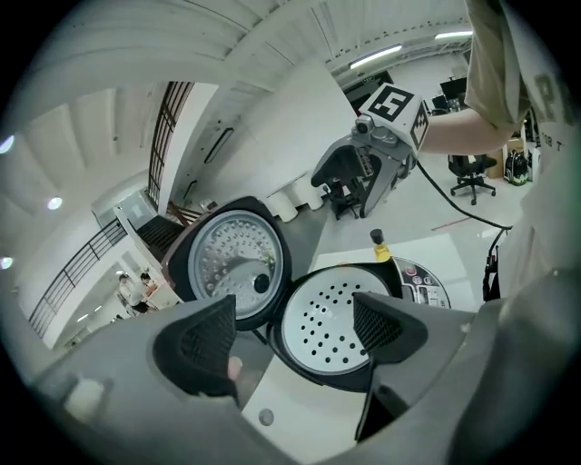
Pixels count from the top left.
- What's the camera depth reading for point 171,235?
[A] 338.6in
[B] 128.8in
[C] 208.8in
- [B] 128.8in
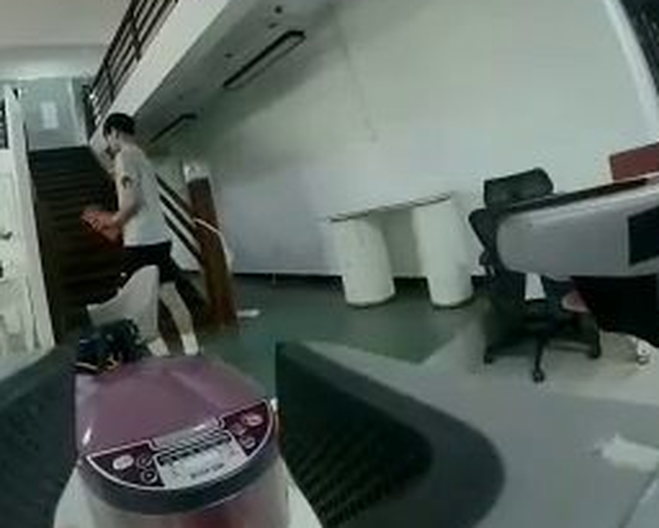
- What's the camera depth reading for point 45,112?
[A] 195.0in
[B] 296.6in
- [A] 195.0in
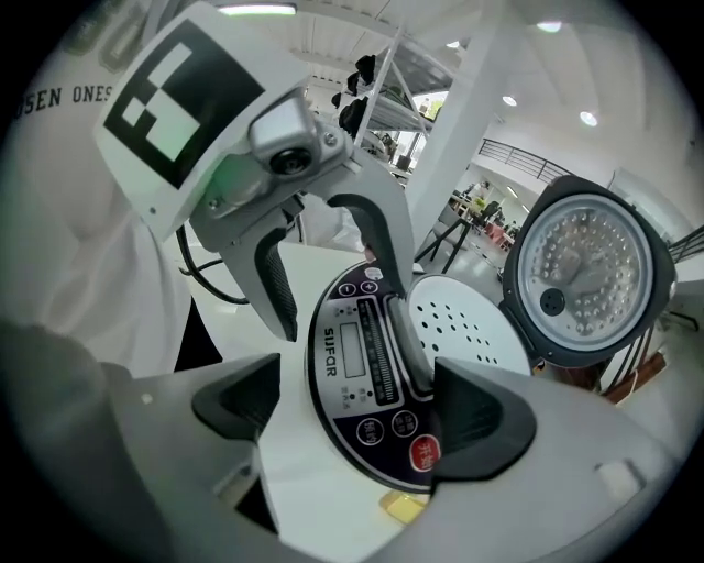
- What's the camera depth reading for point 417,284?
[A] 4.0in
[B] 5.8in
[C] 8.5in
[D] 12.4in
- [C] 8.5in
